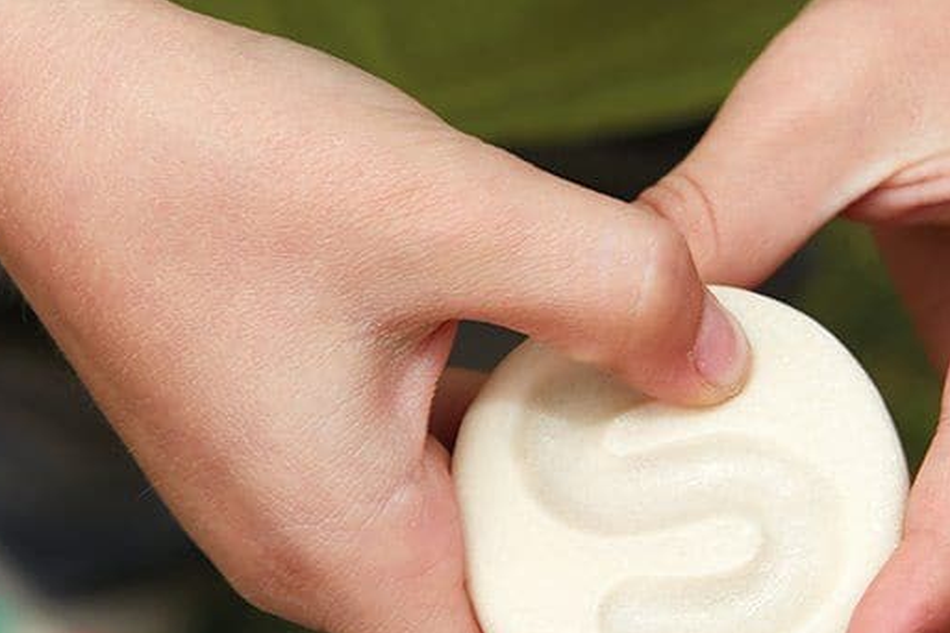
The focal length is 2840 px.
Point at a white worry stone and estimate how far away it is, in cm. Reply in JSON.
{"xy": [680, 528], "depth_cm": 38.1}
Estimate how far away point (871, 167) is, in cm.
38.9
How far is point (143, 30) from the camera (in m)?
0.350
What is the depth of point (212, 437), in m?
0.362
